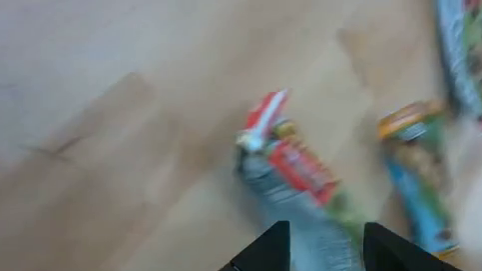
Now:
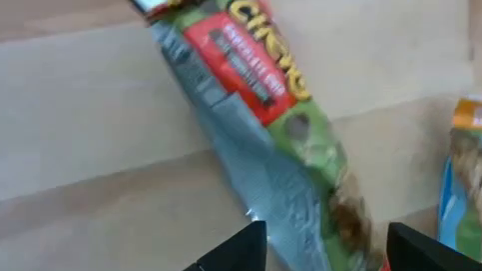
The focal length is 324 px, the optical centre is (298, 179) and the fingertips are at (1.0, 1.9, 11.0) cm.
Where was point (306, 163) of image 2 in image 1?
[344, 224]
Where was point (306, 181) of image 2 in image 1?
[343, 235]
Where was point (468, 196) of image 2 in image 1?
[417, 174]
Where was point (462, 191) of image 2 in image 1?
[410, 172]
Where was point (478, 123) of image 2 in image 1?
[393, 127]
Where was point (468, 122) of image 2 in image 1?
[388, 129]
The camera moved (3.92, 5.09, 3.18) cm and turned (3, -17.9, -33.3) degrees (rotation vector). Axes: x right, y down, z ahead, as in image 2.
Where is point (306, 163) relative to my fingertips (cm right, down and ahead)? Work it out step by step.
In image 1: (344, 224)
Lens distortion: small
Without the rotation = (344, 224) rotated by (-3, 17.9, 33.3) degrees = (408, 295)
Disparity in y = 295 − 163 = 132 px
Pixels from centre = 295 − 179 = 116 px
Depth = (focal length × move down − pixels from centre × move ahead) / disparity = (324 × 5.09 − 116 × 3.18) / 132 = (1649.16 − 368.88) / 132 = 1280.28 / 132 = 9.7 cm
Right of the camera = (x − centre x) × depth / focal length = (306 − 298) × 9.7 / 324 = 0.2 cm
Down from the camera = (y − centre y) × depth / focal length = (163 − 179) × 9.7 / 324 = -0.5 cm
From the fingertips = (right, down, depth) − fingertips = (0.2, -0.5, 9.7) − (1.0, 1.9, 11.0) = (-0.8, -2.4, -1.3) cm
Between the fingers? no
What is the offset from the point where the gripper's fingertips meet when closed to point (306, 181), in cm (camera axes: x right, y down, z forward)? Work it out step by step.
In image 1: (343, 235)
Lens distortion: small
Without the rotation = (343, 235) rotated by (-3, 17.9, 33.3) degrees = (401, 304)
Disparity in y = 304 − 181 = 123 px
Pixels from centre = 304 − 179 = 125 px
Depth = (focal length × move down − pixels from centre × move ahead) / disparity = (324 × 5.09 − 125 × 3.18) / 123 = (1649.16 − 397.5) / 123 = 1251.66 / 123 = 10.2 cm
Right of the camera = (x − centre x) × depth / focal length = (306 − 298) × 10.2 / 324 = 0.3 cm
Down from the camera = (y − centre y) × depth / focal length = (181 − 179) × 10.2 / 324 = 0.1 cm
From the fingertips = (right, down, depth) − fingertips = (0.3, 0.1, 10.2) − (1.0, 1.9, 11.0) = (-0.7, -1.8, -0.8) cm
Between the fingers? no
